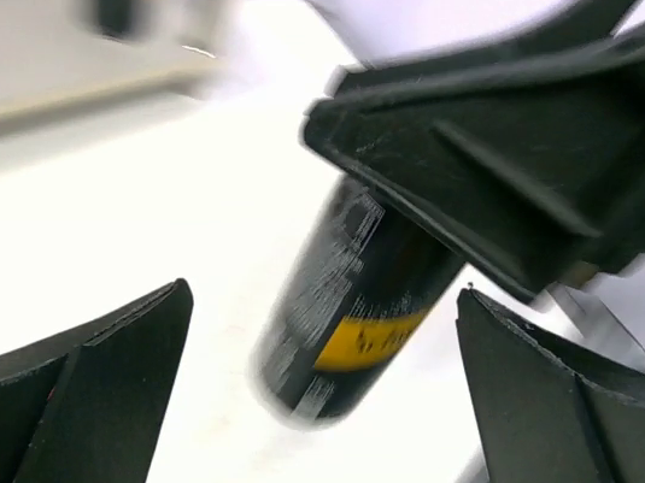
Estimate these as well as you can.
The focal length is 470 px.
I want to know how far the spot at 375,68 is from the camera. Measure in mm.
~178 millimeters

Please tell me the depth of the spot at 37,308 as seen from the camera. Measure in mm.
~370 millimeters

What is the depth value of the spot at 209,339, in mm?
~415 millimeters

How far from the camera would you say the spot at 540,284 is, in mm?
~119 millimeters

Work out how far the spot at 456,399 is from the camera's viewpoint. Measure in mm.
~494 millimeters

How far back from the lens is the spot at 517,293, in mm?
~121 millimeters

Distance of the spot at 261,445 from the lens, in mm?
~385 millimeters

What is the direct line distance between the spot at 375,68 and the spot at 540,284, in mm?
~104 millimeters

